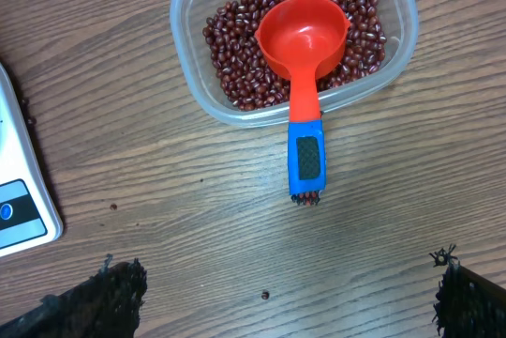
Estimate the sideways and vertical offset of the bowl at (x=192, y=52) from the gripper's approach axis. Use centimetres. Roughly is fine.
7 to the left, 6 up
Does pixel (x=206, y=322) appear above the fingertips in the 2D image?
no
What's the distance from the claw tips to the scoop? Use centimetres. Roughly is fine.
20
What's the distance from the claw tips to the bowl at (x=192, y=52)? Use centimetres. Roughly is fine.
18
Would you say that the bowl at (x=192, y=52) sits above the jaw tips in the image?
yes
